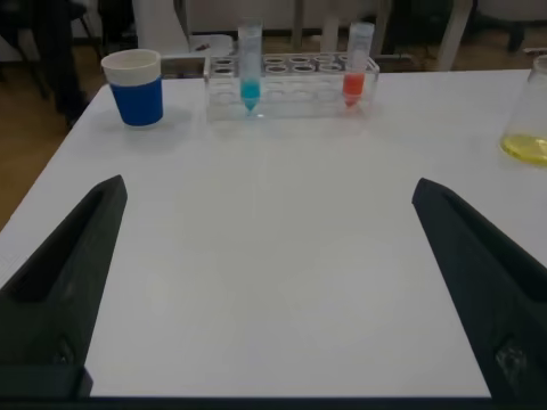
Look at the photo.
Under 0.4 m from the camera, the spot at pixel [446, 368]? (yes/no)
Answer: Yes.
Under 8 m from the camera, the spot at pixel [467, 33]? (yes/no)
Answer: Yes.
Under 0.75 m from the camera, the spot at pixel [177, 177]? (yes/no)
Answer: Yes.
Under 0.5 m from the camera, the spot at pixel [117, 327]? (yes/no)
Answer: Yes.
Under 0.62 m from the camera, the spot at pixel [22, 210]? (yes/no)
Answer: Yes.
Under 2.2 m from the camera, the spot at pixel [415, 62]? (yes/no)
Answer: No.
